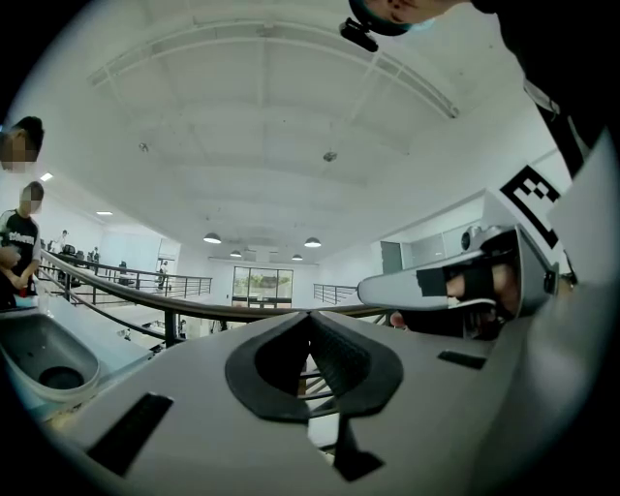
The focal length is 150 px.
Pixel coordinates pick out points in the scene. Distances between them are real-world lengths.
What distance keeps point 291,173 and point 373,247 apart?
3.02 meters

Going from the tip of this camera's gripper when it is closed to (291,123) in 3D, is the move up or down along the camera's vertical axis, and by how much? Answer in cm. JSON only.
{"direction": "up", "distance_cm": 204.3}

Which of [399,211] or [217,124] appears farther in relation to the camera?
[399,211]

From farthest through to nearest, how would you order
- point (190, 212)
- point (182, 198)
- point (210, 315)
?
point (190, 212)
point (182, 198)
point (210, 315)

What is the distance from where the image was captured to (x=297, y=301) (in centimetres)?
683.6

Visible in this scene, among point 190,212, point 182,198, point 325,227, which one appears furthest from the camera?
point 325,227

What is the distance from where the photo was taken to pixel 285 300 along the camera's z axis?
22.180 ft

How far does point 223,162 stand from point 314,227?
13.135ft

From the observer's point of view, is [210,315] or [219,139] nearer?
[210,315]

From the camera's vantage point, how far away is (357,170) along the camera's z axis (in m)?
3.05

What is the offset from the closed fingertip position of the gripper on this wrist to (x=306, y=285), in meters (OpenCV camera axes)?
(-0.049, 2.099, 7.025)

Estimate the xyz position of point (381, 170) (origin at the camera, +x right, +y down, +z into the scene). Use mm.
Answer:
(1714, -1691, 2961)

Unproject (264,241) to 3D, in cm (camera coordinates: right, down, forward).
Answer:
(-200.1, -4.5, 669.1)

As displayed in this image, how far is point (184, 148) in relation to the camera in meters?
2.15

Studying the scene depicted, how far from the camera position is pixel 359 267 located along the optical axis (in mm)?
4461

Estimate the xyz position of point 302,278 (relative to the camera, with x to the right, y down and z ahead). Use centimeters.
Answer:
(-23.7, 181.8, 720.7)

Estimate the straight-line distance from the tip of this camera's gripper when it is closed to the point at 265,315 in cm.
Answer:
69.4

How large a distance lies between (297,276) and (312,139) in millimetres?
6097

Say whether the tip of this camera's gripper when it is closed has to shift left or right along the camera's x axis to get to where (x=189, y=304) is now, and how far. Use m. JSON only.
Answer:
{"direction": "left", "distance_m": 0.621}

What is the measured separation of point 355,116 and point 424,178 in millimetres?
1619

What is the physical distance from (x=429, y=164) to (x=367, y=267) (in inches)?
119.82

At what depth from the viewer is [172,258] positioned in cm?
409.4

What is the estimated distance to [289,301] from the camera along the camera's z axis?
677.8 cm

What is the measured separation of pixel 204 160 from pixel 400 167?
14.009ft

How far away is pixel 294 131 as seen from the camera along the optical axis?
216.3 cm

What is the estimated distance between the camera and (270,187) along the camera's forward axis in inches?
146.57

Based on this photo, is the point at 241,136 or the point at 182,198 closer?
the point at 241,136
